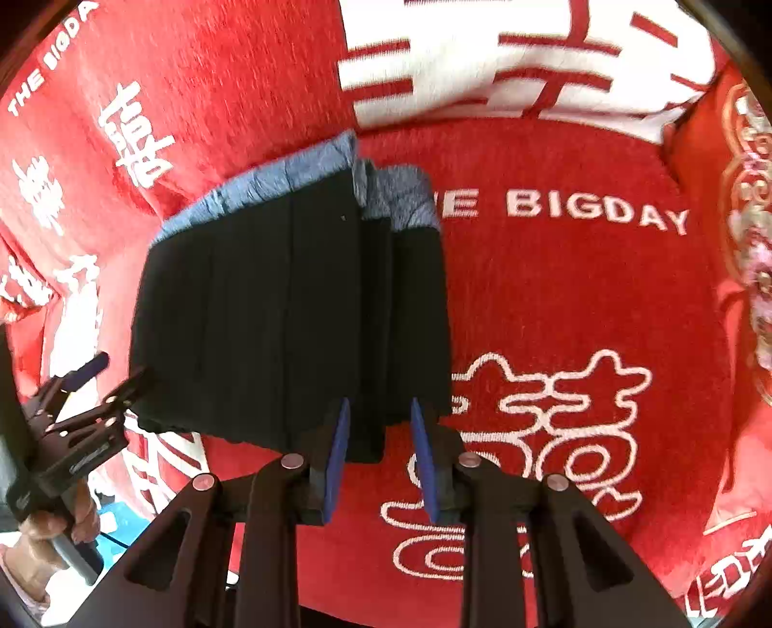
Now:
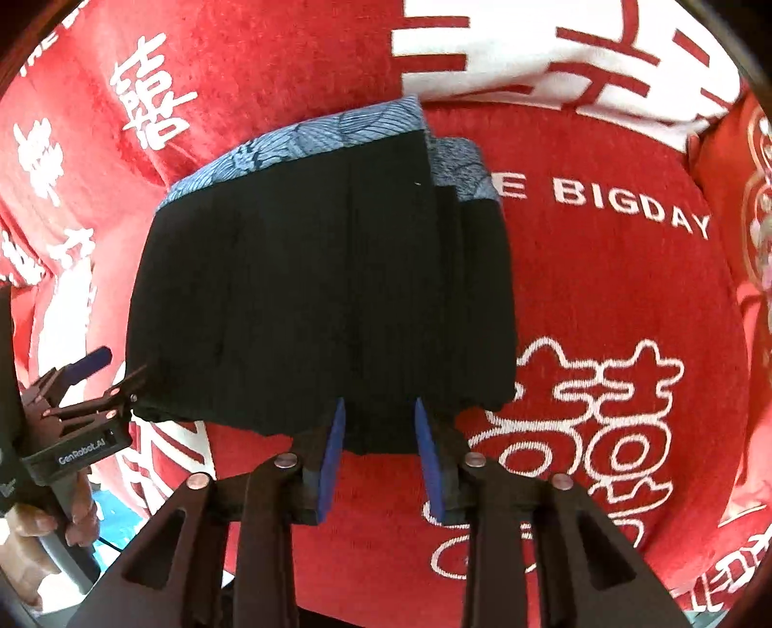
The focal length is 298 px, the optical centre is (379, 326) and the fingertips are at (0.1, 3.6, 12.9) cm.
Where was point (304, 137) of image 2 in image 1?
[260, 183]
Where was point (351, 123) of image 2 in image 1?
[294, 167]
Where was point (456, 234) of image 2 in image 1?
[385, 266]
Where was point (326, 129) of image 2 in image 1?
[276, 174]
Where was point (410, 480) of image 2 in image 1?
[368, 485]
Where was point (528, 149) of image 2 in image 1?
[484, 163]
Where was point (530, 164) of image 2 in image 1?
[485, 178]
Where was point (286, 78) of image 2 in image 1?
[250, 119]
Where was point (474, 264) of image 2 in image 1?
[410, 293]
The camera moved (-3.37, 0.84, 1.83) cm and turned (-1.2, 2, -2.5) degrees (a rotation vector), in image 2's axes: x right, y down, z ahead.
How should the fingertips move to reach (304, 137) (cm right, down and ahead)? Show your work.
In image 1: (260, 183)
Lens distortion: too large to triangulate
Depth ≈ 13.7 cm
Right of the camera ≈ -4.1 cm
Down from the camera ≈ -10.4 cm
Offset = (right, down, depth) - fingertips = (-4.1, -10.4, 13.7) - (0.1, 3.6, 12.9) = (-4.2, -14.0, 0.8) cm
Between the fingers? no
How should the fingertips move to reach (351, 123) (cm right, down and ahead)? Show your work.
In image 1: (294, 167)
Lens distortion: too large to triangulate
Depth ≈ 13.0 cm
Right of the camera ≈ -1.5 cm
Down from the camera ≈ -10.6 cm
Offset = (right, down, depth) - fingertips = (-1.5, -10.6, 13.0) - (0.1, 3.6, 12.9) = (-1.6, -14.2, 0.1) cm
Between the fingers? no
